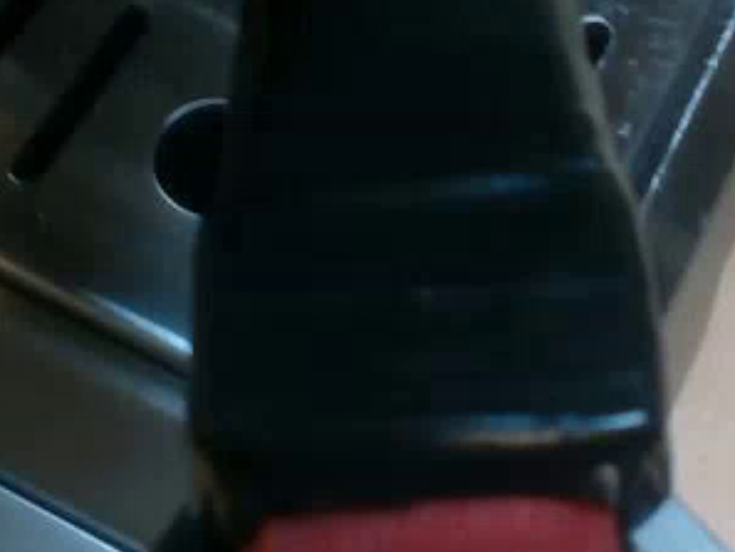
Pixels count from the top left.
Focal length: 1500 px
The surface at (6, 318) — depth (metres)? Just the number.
0.210
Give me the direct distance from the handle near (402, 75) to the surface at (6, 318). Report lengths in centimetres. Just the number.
13.2
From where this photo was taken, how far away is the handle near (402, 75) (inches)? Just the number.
3.5
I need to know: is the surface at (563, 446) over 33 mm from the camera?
Yes.
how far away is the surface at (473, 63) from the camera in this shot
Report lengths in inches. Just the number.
3.6
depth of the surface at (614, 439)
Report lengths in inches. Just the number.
3.2
